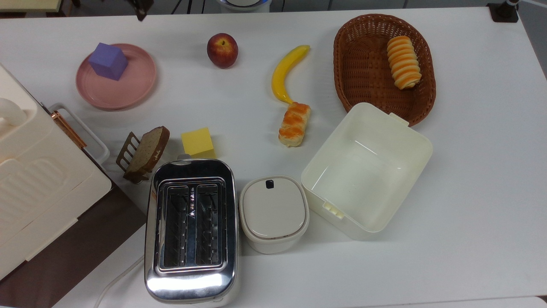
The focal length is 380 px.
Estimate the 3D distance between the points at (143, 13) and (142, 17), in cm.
1.0
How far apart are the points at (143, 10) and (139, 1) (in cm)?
2.3
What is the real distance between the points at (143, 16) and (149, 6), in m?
0.039
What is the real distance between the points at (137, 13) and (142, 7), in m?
0.038
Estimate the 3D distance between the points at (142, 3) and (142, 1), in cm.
0.3
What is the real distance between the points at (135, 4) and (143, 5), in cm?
2.4
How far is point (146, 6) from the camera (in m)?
0.715
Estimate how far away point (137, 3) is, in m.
0.719
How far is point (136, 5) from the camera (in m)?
0.717
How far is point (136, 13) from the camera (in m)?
0.740
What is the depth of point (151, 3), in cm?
72.0
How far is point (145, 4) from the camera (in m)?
0.714
